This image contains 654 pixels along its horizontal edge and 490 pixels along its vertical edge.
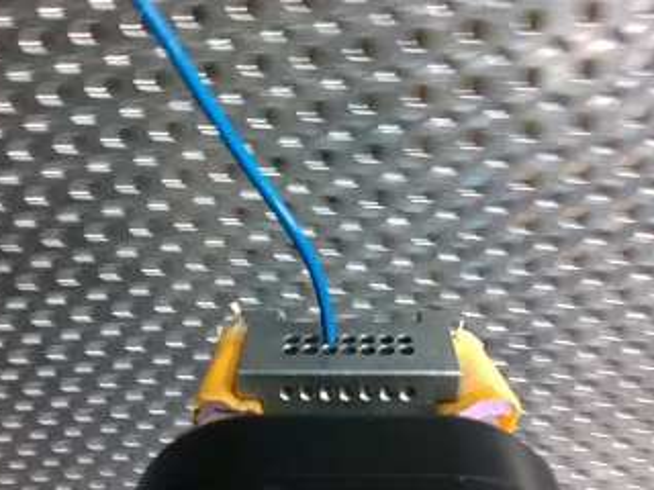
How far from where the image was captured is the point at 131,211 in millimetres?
266

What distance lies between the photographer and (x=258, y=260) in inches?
10.77

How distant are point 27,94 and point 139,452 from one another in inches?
7.49

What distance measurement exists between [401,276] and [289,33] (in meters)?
0.112

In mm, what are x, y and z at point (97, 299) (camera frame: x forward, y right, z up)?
(287, -106, -25)

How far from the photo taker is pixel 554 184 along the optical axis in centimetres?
24.8

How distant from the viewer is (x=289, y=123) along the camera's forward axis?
0.244 meters

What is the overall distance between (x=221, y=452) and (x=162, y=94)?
0.611 ft

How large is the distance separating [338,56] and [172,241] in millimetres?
108

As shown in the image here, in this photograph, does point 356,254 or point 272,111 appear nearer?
point 272,111

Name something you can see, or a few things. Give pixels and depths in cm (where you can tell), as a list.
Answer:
- perforated metal table (597,205): 25.1 cm
- thin blue cable (242,162)
- small grey rectangular connector (348,360): 12.2 cm

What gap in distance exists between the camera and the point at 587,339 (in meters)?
0.280

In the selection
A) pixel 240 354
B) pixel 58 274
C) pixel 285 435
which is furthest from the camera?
pixel 58 274

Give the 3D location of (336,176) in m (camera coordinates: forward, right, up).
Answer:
(0.253, 0.004, 0.028)

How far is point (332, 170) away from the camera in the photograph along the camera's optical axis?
0.825 feet

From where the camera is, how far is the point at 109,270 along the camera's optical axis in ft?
0.921

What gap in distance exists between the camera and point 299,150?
249mm

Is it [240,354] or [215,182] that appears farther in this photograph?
[215,182]
